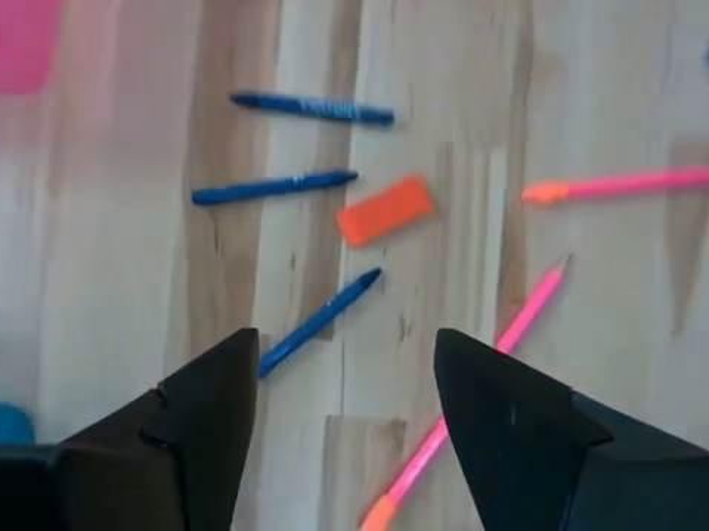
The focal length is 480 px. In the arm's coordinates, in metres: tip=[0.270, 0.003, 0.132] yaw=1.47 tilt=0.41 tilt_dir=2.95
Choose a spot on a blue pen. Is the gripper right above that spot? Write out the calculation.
Blue pen: at (319, 320)
Where the gripper would land: (321, 323)
Error right in the image ≈ -0.001 m
Error up in the image ≈ 0.002 m
Image right, in the arm's axes = (cos(yaw), sin(yaw)) = (cos(1.47), sin(1.47)) = (0.101, 0.995)
Image up, in the arm's axes = (-sin(yaw), cos(yaw)) = (-0.995, 0.101)
Move = error right * image right + error up * image up = -0.001 * (0.101, 0.995) + 0.002 * (-0.995, 0.101) = (-0.002, -0.001) m
Target = tip + move = (0.270, 0.003) + (-0.002, -0.001) = (0.268, 0.002) m
Distance to move = sqrt((-0.002)^2 + (-0.001)^2) = 0.002 m
Lined up (within 0.02 m)? 0.002 < 0.02, so yes
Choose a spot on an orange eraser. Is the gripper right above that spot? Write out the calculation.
Orange eraser: at (386, 210)
Where the gripper would land: (321, 323)
Error right in the image ≈ 0.035 m
Error up in the image ≈ 0.062 m
Image right, in the arm's axes = (cos(yaw), sin(yaw)) = (cos(1.47), sin(1.47)) = (0.101, 0.995)
Image up, in the arm's axes = (-sin(yaw), cos(yaw)) = (-0.995, 0.101)
Move = error right * image right + error up * image up = 0.035 * (0.101, 0.995) + 0.062 * (-0.995, 0.101) = (-0.058, 0.041) m
Target = tip + move = (0.270, 0.003) + (-0.058, 0.041) = (0.212, 0.044) m
Distance to move = sqrt((-0.058)^2 + 0.041^2) = 0.071 m
Lined up (within 0.02 m)? 0.071 >= 0.02, so no
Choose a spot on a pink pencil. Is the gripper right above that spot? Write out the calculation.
Pink pencil: at (525, 323)
Where the gripper would land: (321, 323)
Error right in the image ≈ 0.113 m
Error up in the image ≈ -0.001 m
Image right, in the arm's axes = (cos(yaw), sin(yaw)) = (cos(1.47), sin(1.47)) = (0.101, 0.995)
Image up, in the arm's axes = (-sin(yaw), cos(yaw)) = (-0.995, 0.101)
Move = error right * image right + error up * image up = 0.113 * (0.101, 0.995) + (-0.001) * (-0.995, 0.101) = (0.012, 0.112) m
Target = tip + move = (0.270, 0.003) + (0.012, 0.112) = (0.282, 0.115) m
Distance to move = sqrt(0.012^2 + 0.112^2) = 0.113 m
Lined up (within 0.02 m)? 0.113 >= 0.02, so no
